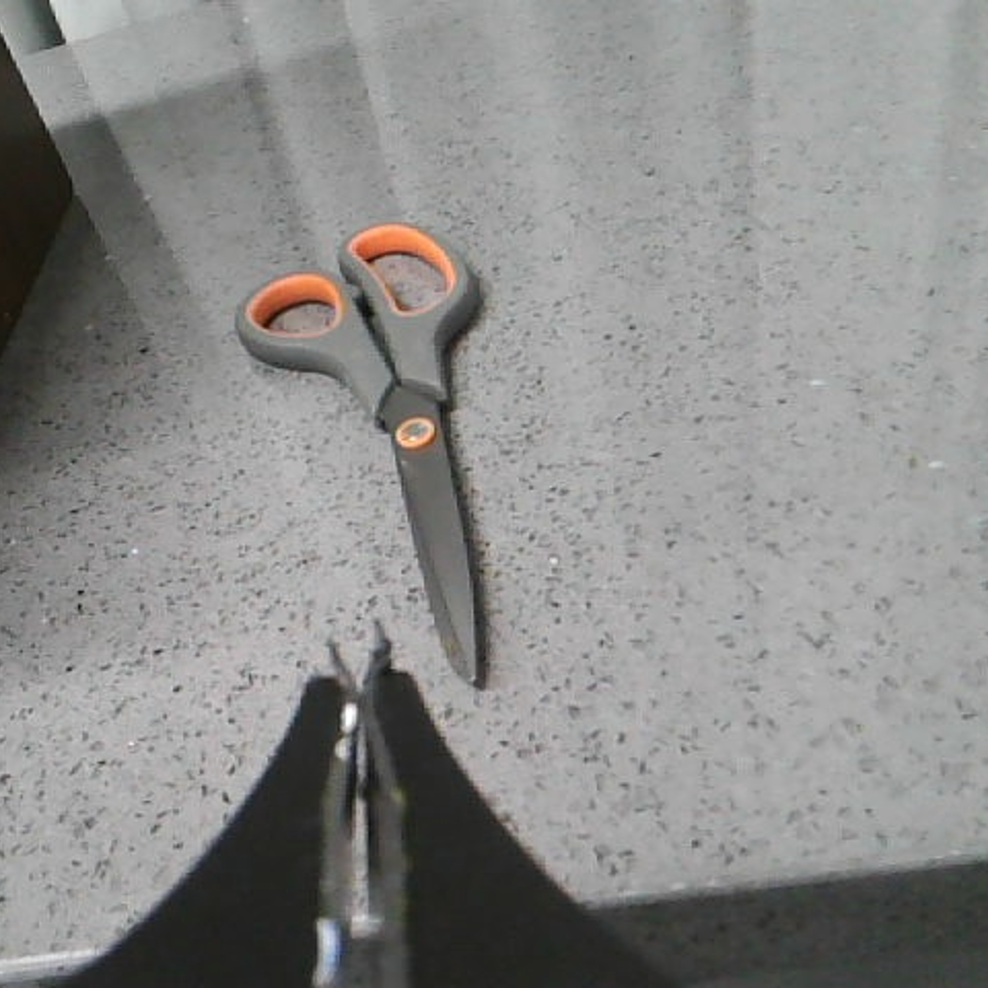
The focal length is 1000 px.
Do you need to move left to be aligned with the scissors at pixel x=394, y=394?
no
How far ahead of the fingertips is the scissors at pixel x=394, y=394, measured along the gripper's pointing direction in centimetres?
roughly 18.4 cm
